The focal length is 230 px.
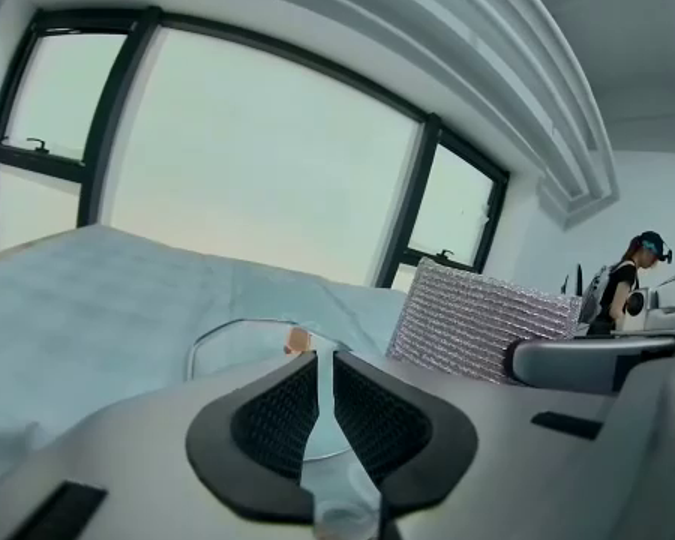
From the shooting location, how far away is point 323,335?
50.5 cm

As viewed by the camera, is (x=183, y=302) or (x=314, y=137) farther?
(x=314, y=137)

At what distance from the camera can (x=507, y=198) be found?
4.918 feet

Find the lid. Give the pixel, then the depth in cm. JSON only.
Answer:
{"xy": [239, 338], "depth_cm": 38.9}

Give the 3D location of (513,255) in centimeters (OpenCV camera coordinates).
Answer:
(128.3, -6.9, 143.7)

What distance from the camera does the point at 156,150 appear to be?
805 millimetres

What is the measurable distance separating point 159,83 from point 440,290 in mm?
1407

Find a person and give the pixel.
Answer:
(633, 287)

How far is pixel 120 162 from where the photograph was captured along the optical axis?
756 mm

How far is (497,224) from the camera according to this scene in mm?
1569

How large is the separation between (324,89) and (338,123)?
20.4 centimetres

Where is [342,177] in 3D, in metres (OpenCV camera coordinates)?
(0.032, -0.498, 1.159)

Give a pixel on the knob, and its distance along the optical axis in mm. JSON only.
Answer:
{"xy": [297, 344], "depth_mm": 319}

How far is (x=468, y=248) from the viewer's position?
64.28 inches

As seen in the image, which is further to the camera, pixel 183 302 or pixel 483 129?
pixel 483 129

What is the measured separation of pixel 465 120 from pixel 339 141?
2.524 feet

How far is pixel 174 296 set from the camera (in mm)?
428

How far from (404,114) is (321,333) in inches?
51.67

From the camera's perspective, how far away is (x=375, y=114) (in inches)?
43.41
